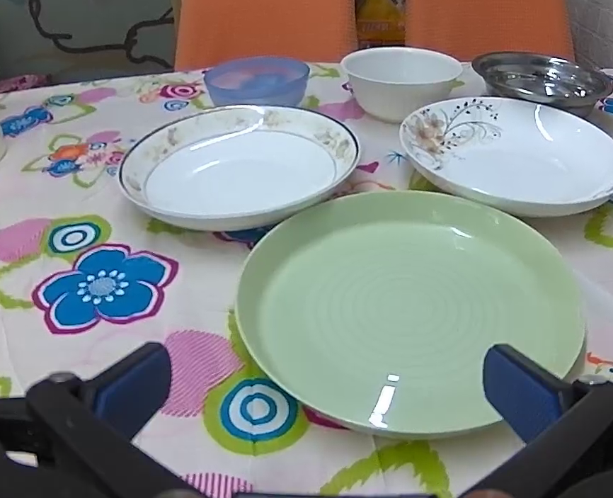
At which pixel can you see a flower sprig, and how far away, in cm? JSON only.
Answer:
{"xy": [433, 134], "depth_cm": 42.7}

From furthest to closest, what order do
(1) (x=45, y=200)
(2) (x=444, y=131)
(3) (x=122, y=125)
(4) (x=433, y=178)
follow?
(3) (x=122, y=125), (2) (x=444, y=131), (1) (x=45, y=200), (4) (x=433, y=178)

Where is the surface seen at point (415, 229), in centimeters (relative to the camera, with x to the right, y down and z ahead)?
(7.1, -1.3, 33.8)

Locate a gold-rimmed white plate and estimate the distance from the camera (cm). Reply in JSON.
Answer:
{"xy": [239, 166], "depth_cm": 41.4}

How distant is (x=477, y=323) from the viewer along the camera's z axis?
272mm

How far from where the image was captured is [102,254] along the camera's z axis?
337 millimetres

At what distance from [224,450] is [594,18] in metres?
1.31

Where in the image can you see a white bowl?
[402, 81]

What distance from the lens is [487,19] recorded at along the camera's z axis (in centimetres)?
98.4

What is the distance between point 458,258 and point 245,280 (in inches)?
5.16

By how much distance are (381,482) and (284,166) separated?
265mm

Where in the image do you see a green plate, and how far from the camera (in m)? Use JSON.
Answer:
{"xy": [408, 307], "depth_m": 0.284}

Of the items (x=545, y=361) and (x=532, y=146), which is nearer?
(x=545, y=361)

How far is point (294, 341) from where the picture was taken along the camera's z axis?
10.53 inches

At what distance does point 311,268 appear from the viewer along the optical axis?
1.027 ft

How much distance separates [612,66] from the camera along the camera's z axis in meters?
1.03

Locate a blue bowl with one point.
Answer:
[256,79]

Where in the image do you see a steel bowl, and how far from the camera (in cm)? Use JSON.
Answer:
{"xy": [543, 81], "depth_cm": 50.0}

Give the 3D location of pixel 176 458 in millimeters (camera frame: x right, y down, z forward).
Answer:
(-58, 92, 215)

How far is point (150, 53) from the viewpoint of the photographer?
1.57m

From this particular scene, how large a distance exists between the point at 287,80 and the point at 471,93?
20.2 centimetres

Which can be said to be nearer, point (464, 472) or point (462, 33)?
point (464, 472)

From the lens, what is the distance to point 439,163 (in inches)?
15.67
